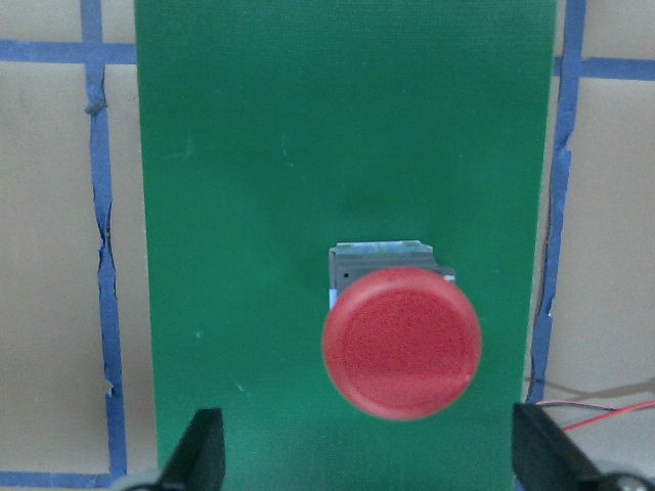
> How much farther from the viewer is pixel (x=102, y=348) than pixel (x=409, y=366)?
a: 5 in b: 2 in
a: 5 in
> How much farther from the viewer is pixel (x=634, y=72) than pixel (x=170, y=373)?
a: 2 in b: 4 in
a: 2 in
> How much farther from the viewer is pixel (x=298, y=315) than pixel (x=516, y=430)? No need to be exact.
2 in
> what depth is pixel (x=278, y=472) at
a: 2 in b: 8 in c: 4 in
b: 8 in
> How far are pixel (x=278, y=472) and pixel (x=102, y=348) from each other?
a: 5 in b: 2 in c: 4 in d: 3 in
a: 5 in
